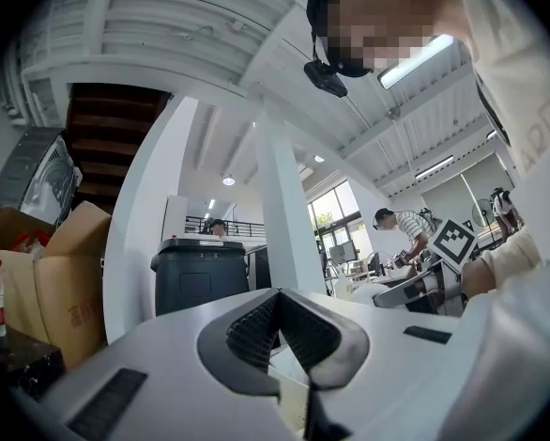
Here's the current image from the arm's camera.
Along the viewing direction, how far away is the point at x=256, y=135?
129 centimetres
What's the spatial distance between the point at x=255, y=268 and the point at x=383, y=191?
457 centimetres
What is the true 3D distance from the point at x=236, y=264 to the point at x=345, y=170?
257 centimetres
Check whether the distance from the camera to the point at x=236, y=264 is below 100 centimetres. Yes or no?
yes
